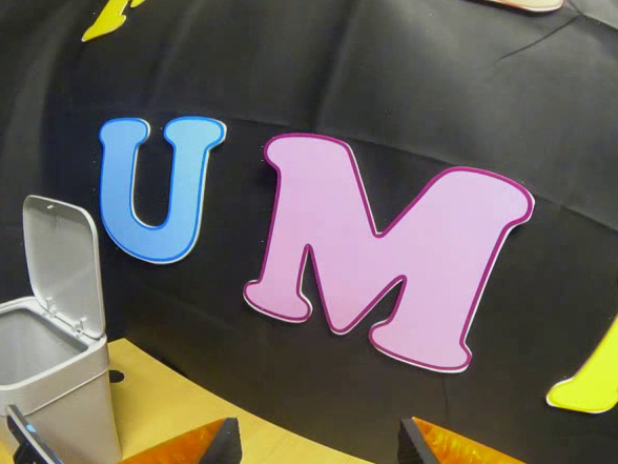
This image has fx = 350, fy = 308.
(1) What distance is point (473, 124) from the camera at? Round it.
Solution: roughly 36 centimetres
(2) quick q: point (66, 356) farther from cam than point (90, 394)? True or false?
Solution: true
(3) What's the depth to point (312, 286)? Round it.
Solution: roughly 47 centimetres
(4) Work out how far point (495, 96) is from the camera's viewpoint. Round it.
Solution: roughly 35 centimetres
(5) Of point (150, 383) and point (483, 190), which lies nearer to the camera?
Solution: point (483, 190)
